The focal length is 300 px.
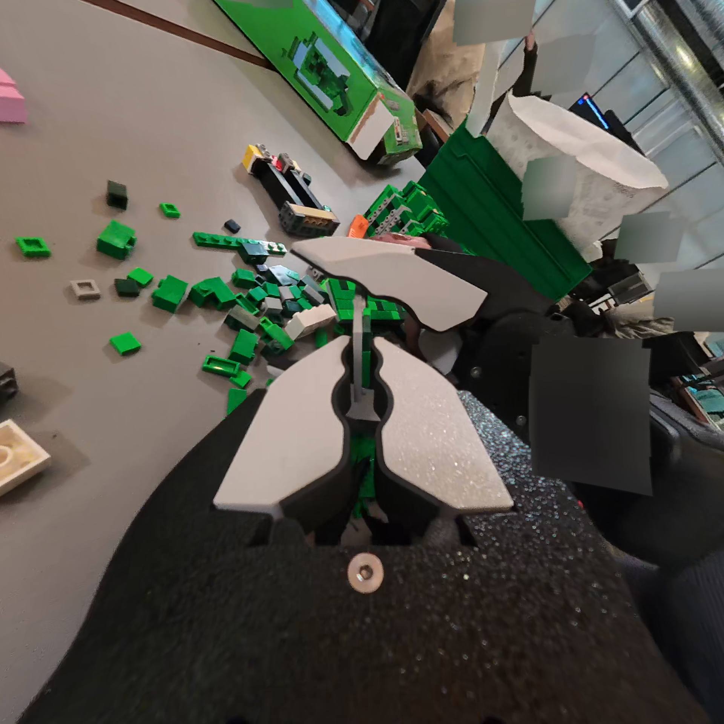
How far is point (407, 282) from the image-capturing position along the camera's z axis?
13.9cm

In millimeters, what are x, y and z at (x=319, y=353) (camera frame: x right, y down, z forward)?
(-16, -3, 113)

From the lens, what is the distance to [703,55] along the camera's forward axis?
3717 mm

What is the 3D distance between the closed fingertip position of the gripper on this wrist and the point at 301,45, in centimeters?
47.0

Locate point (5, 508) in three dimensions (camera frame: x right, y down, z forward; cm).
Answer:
(-10.6, 4.4, 9.0)

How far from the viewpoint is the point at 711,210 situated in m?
4.580

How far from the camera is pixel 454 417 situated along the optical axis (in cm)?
8.5

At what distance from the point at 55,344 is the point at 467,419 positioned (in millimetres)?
152

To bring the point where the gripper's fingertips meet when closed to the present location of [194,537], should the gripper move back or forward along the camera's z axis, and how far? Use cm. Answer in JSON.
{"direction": "back", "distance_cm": 8.6}

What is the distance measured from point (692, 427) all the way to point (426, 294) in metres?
0.100

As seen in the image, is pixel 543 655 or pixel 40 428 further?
pixel 40 428

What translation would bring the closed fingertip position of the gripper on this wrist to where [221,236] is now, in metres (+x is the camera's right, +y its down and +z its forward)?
(-0.090, -0.071, 0.051)

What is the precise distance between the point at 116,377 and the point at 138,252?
73mm

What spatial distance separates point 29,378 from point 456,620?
149 mm

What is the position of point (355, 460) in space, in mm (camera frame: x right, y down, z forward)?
(-3, 54, 167)

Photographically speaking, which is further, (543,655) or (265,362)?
(265,362)

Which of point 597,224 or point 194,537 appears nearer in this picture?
point 194,537

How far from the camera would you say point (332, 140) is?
16.44 inches

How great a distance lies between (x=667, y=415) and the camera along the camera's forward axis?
0.096 meters

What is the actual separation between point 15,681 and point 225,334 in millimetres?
131

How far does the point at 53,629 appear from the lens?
0.278ft

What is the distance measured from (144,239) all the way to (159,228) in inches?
0.56

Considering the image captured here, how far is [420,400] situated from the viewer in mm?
92

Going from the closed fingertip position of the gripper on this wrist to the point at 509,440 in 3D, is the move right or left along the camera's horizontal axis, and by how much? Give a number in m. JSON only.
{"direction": "right", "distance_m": 0.038}

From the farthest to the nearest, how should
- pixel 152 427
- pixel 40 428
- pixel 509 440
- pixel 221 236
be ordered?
1. pixel 221 236
2. pixel 152 427
3. pixel 40 428
4. pixel 509 440

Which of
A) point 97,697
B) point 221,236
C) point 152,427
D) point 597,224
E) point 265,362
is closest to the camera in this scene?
point 97,697

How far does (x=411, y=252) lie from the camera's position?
13.5cm
